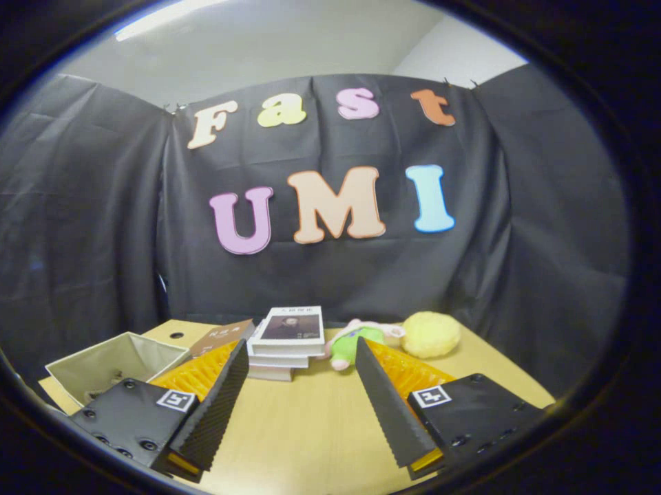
Quick sanity check: the fluffy yellow ball more than 0.32m out from the camera? Answer yes or no. Don't guess: give "skip" if it isn't shown.
Yes.

Point to a brown book, then give the depth in m. Don't guess: give "skip" if it isn't shown.
<221, 337>, 0.507m

